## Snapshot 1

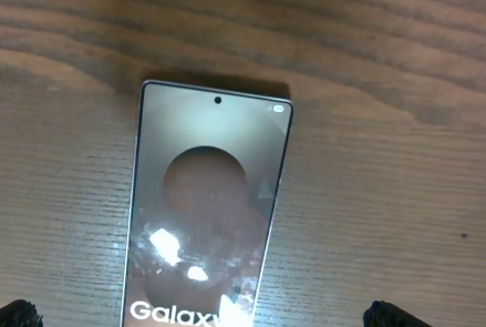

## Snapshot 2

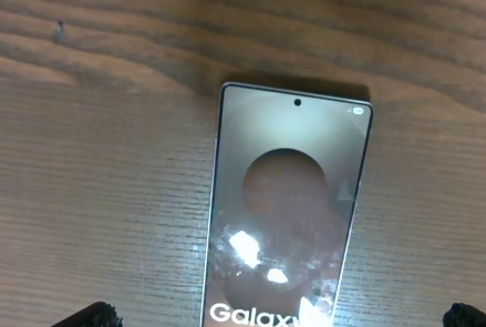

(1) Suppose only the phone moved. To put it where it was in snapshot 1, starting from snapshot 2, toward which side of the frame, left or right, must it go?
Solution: Left.
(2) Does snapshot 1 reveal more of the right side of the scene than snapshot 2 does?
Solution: Yes.
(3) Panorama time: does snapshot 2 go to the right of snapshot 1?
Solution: No.
